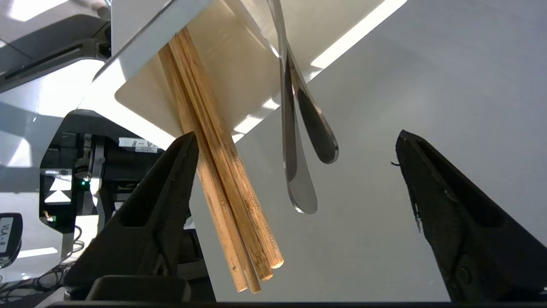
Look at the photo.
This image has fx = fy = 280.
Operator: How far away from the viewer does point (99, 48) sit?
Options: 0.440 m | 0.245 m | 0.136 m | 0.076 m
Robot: 0.440 m
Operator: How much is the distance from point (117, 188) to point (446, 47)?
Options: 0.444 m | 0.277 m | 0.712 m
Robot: 0.712 m
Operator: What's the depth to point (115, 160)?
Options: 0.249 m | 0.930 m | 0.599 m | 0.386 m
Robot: 0.599 m
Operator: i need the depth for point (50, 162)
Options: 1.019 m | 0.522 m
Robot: 0.522 m
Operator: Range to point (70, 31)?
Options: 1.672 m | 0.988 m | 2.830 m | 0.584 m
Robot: 0.584 m
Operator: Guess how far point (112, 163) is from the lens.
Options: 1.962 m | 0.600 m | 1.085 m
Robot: 0.600 m
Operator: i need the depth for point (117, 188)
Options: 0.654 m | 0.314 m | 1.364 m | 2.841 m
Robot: 0.654 m
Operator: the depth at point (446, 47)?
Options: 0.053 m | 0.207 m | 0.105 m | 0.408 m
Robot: 0.408 m
